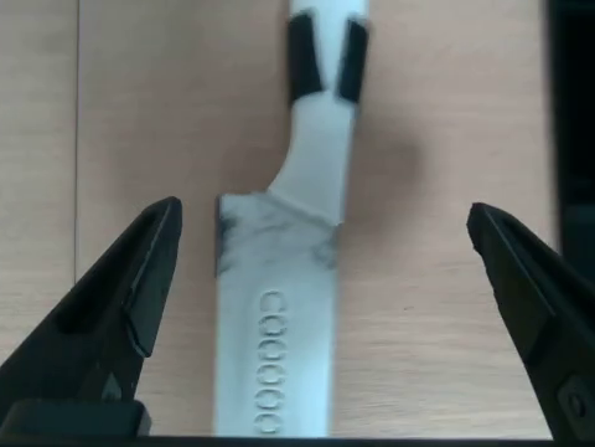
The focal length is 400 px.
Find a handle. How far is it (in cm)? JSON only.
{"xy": [329, 32], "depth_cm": 15.7}
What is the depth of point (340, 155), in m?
0.152
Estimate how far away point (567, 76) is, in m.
0.182
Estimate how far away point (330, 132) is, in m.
0.151
